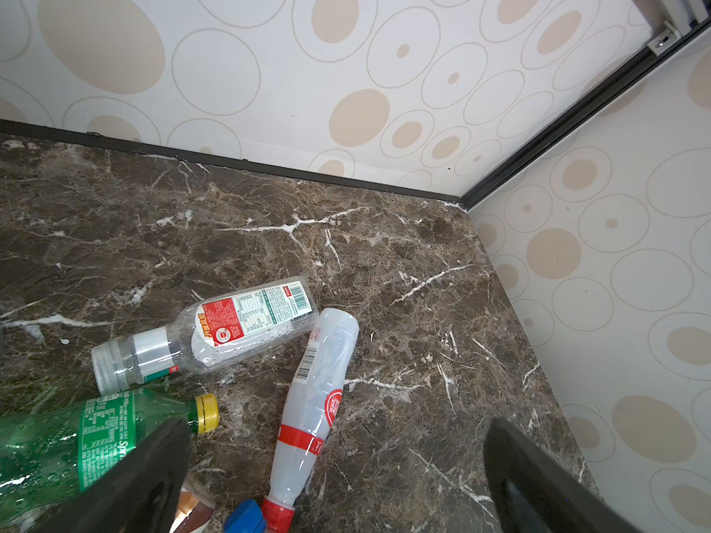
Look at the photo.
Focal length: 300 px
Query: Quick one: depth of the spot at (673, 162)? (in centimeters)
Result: 54.6
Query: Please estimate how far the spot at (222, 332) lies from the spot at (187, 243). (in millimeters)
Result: 140
